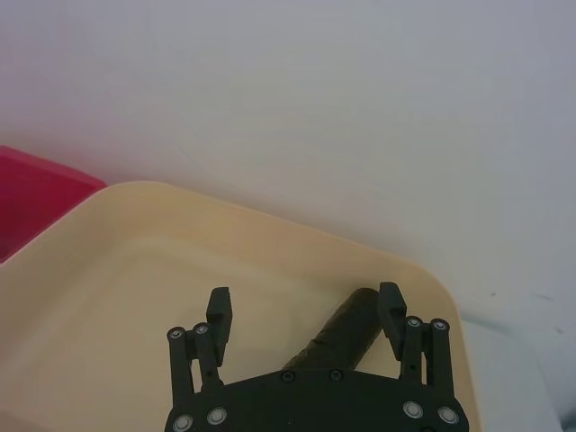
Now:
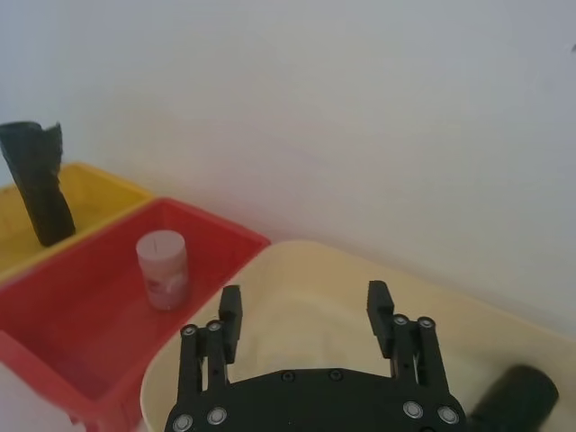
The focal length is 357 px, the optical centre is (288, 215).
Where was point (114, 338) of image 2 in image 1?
out of view
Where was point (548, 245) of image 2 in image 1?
[385, 174]
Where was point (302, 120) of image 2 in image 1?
[130, 35]
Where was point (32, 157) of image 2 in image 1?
out of view
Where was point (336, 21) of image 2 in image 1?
out of view
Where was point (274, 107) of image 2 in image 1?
[94, 17]
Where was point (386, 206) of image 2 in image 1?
[235, 139]
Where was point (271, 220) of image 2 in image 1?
[113, 161]
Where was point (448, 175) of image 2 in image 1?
[292, 104]
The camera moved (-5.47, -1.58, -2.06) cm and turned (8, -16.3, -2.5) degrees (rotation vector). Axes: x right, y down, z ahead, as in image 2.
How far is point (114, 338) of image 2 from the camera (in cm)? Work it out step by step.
Match in image 1: out of view, so can't triangulate
Estimated depth ≈ 36.4 cm
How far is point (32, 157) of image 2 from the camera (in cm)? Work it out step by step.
Match in image 1: out of view, so can't triangulate
Estimated depth ≈ 40.0 cm
